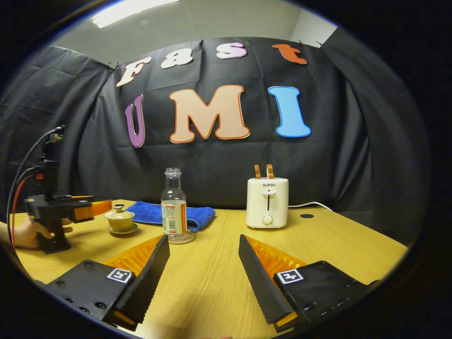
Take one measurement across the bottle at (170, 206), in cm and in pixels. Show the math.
Actual size ~ 6.3 cm
Endpoints: (161, 208), (186, 203)
Size in pixels = sqrt((186 - 161)**2 + (208 - 203)**2) = 25 px
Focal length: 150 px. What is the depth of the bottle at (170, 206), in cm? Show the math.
Distance from the camera = focal length * actual size / size in pixels = 150 * 6.3 / 25 = 37.8 cm
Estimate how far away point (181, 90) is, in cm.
68.6
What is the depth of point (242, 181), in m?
0.657
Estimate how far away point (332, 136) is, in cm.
51.4
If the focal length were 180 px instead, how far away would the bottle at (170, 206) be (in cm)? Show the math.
Distance from the camera = focal length * actual size / size in pixels = 180 * 6.3 / 25 = 45.4 cm
